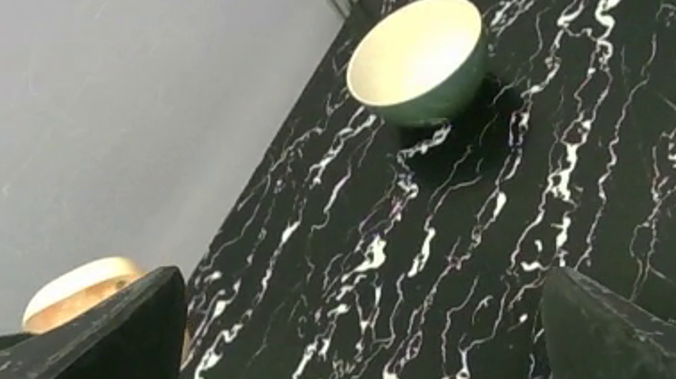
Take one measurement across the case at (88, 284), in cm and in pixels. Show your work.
Real span ≈ 4.7 cm
Edge pixels: (21, 324), (131, 259)
Apparent span = √((131 - 21)² + (324 - 259)²) = 128 px
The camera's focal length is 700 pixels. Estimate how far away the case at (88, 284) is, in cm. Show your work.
Depth = focal length · real span / apparent span = 700 · 4.7 / 128 = 25.7 cm
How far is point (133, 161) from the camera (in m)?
0.788
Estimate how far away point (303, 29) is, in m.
0.962
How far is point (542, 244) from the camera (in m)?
0.594
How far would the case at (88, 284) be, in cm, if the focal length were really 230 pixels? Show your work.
Depth = focal length · real span / apparent span = 230 · 4.7 / 128 = 8.4 cm
